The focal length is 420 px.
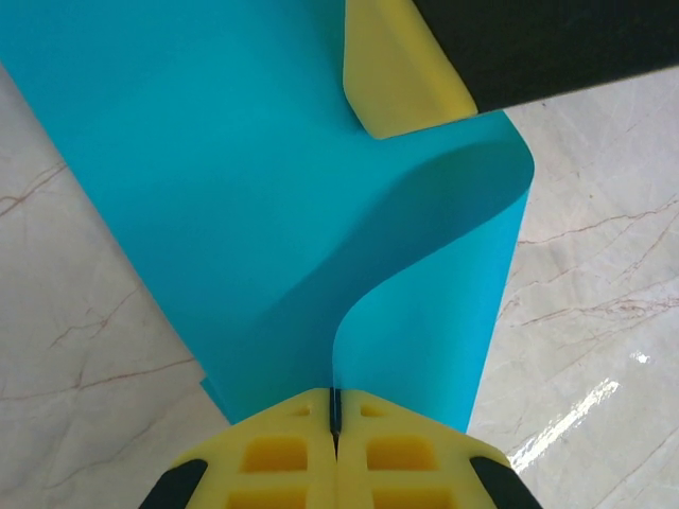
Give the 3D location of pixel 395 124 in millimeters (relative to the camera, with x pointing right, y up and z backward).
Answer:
(12, 27, -84)

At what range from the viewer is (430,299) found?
4.20 inches

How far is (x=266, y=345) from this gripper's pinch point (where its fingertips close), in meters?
0.022

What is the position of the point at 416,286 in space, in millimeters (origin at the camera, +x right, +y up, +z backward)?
(21, -8, -106)

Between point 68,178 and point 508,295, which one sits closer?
point 68,178

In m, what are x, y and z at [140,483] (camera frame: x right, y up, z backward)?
(-0.043, -0.050, -0.091)

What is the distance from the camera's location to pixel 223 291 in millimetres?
93

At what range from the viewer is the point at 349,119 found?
0.327 feet

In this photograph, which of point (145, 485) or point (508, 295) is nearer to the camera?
point (145, 485)

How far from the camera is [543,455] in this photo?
0.126 meters

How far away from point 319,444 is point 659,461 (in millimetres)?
142

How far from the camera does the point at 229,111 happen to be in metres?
0.091

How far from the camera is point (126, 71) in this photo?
0.276ft

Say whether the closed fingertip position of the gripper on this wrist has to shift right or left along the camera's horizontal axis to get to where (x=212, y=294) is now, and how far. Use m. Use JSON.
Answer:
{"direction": "left", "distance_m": 0.028}

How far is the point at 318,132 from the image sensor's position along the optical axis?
9.8 centimetres

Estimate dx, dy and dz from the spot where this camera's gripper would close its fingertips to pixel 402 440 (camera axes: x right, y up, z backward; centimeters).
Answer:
(1.1, 0.4, 2.3)

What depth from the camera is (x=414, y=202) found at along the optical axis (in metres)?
0.106

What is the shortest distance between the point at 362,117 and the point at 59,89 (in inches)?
2.46

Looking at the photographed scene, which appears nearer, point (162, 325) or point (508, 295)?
point (162, 325)

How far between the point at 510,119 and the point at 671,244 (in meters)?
0.075

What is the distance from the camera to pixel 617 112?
127mm

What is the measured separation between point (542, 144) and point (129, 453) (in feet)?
0.435

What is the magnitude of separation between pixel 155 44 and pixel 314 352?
7.6cm

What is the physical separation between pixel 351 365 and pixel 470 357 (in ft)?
0.114

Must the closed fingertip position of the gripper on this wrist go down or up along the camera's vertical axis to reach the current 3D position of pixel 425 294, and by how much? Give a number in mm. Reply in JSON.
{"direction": "up", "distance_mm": 25}
